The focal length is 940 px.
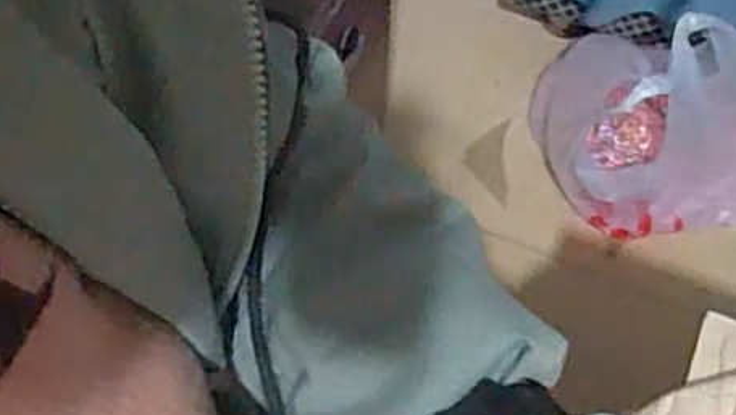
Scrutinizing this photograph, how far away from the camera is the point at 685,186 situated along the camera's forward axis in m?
1.029

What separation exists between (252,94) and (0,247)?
0.079m

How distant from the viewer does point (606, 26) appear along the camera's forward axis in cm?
107.9

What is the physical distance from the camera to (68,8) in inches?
8.82

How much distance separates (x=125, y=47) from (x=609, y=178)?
2.597 ft

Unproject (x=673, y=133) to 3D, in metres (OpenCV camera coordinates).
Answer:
(0.310, -0.076, 0.933)

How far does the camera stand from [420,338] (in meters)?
0.313

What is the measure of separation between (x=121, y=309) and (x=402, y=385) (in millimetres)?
96

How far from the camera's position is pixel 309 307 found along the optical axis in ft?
1.120

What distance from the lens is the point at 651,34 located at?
3.500 ft

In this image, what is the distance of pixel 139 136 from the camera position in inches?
9.65

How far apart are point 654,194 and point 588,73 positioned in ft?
0.505

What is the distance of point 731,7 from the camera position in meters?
0.938

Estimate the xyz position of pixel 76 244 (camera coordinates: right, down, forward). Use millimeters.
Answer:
(-75, 9, 247)

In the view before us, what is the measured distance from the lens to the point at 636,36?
3.524ft

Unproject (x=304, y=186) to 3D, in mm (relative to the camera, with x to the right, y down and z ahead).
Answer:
(-24, -8, 356)
